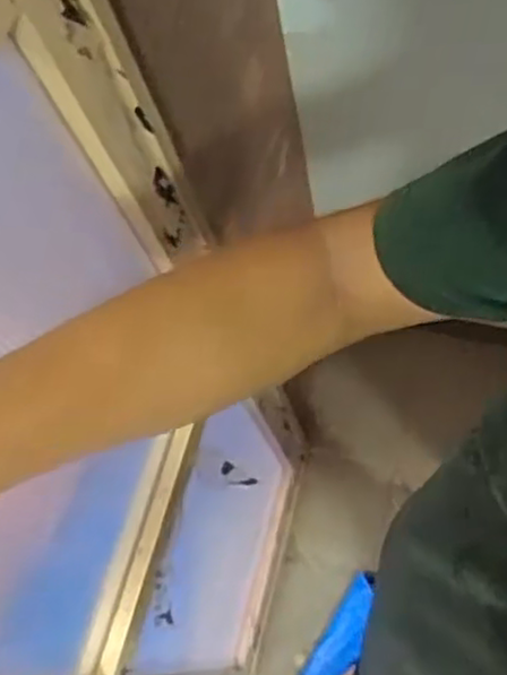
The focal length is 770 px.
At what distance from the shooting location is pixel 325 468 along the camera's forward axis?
68.84 inches

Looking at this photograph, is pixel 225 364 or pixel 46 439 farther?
pixel 225 364

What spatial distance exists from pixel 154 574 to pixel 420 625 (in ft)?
2.037

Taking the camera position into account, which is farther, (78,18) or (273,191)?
(273,191)

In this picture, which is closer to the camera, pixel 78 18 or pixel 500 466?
pixel 500 466

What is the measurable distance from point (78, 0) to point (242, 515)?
1.327 m

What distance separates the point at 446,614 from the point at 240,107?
0.783 metres

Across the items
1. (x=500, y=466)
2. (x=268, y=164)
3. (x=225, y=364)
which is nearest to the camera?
(x=500, y=466)

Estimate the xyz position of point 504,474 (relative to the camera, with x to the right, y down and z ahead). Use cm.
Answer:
(10.6, 5.7, 32.4)

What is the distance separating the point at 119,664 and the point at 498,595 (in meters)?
0.678

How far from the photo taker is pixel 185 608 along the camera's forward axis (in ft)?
5.383

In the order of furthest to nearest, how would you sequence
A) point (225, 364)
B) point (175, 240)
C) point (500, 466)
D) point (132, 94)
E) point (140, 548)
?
1. point (140, 548)
2. point (175, 240)
3. point (132, 94)
4. point (225, 364)
5. point (500, 466)

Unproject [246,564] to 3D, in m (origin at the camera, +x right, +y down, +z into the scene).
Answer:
(-0.010, 0.474, 1.703)

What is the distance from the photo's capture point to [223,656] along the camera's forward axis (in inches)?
65.12

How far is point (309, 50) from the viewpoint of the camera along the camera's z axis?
1036 mm

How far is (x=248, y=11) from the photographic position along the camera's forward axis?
0.863m

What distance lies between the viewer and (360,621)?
1.538m

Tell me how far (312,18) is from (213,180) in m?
0.259

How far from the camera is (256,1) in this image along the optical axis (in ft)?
2.825

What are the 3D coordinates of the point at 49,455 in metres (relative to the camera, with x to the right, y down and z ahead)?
(-0.090, 0.051, 0.361)

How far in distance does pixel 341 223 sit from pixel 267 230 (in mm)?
821

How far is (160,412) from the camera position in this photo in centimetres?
38.8

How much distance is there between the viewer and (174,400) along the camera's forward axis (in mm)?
390
